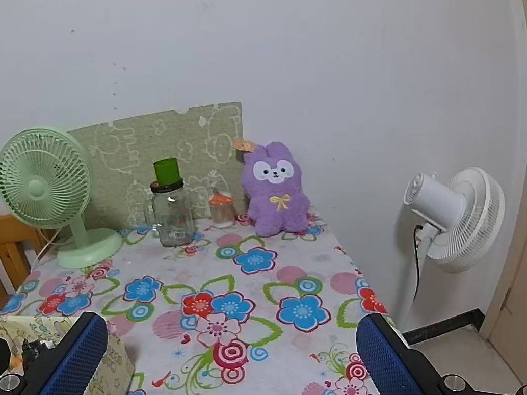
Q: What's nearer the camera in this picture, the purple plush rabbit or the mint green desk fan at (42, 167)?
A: the mint green desk fan
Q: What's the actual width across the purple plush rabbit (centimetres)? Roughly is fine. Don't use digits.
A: twelve centimetres
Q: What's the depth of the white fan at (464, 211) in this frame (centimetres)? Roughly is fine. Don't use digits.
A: sixty-one centimetres
